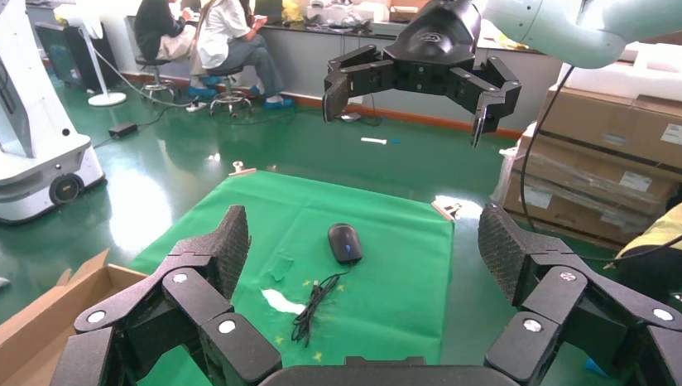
Q1. Tell me the distance from the viewpoint to the point at x=187, y=301. I need it in centimeters. Tell me briefly.
A1. 9.4cm.

Q2. Where in the image do you see the mouse, and how far from the camera (in centimeters)? Write "skip" for anything that's not in the picture.
A2. x=344, y=243, 71.6cm

